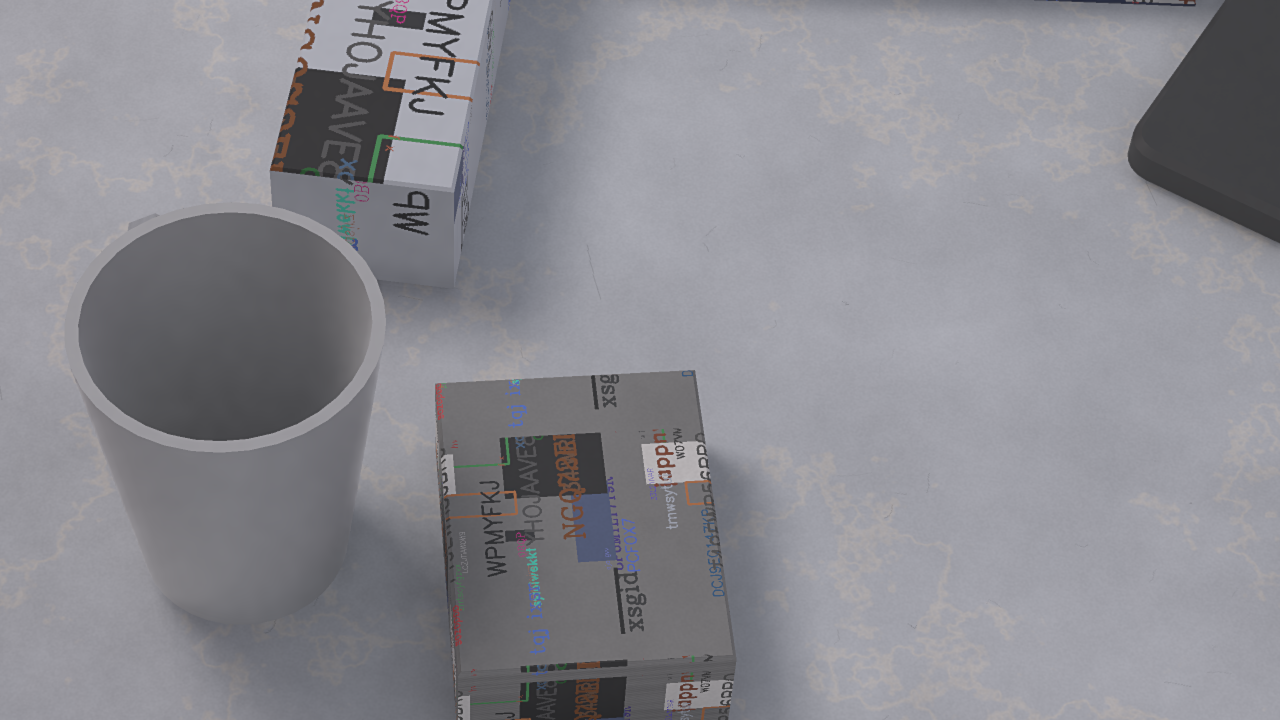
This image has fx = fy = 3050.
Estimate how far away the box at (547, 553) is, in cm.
70.7
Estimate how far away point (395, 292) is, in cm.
78.2
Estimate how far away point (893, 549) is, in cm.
74.0
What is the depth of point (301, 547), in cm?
69.4
